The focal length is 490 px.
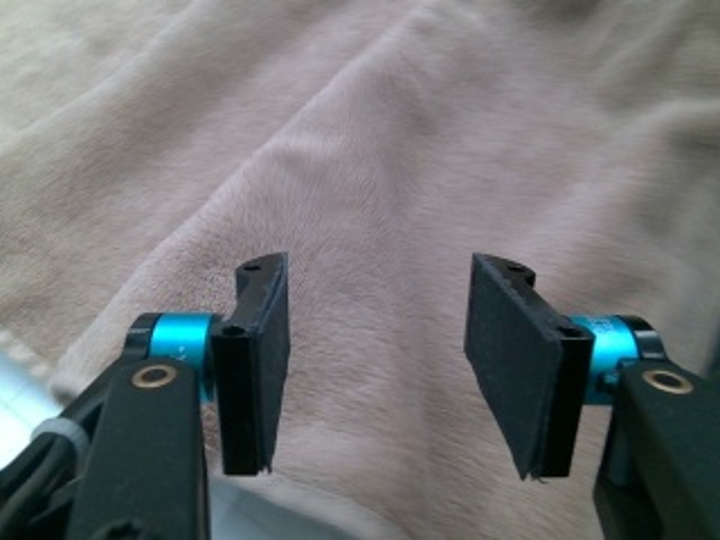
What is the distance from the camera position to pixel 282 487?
0.471 feet

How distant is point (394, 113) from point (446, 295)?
101 mm

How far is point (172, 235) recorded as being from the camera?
0.657 ft

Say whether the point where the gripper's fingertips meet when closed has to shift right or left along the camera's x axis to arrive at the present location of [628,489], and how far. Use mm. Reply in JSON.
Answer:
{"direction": "right", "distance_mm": 35}

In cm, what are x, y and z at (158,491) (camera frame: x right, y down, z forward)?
(-2.1, 2.3, 5.0)

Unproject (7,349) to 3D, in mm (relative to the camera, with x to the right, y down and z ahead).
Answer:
(-138, 31, 182)

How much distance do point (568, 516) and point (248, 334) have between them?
13.2cm

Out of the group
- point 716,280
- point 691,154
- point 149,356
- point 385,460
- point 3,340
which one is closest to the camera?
point 149,356

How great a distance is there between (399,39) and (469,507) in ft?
0.77

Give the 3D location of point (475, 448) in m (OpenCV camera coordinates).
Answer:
(0.039, 0.061, 0.170)

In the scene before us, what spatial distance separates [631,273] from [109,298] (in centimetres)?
21.6

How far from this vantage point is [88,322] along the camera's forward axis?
0.19m

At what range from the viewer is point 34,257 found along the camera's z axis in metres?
0.21

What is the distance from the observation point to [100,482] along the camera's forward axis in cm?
5.1

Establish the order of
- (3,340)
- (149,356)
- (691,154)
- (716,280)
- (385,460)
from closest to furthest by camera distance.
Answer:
(149,356) → (385,460) → (3,340) → (716,280) → (691,154)

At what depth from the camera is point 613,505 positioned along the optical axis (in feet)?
0.23

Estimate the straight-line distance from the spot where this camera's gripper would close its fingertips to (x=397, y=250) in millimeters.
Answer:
98

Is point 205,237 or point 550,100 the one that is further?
point 550,100

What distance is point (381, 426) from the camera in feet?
0.54

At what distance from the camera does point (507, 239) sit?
218mm

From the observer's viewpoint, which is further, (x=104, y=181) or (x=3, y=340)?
(x=104, y=181)

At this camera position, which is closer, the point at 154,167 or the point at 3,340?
the point at 3,340

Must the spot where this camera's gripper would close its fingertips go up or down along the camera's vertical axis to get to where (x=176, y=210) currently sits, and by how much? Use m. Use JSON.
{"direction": "up", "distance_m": 0.035}

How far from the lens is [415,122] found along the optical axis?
249 millimetres

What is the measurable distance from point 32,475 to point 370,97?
0.22 m

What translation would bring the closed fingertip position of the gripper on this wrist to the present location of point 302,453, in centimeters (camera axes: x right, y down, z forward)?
(-2.2, 5.1, 4.1)
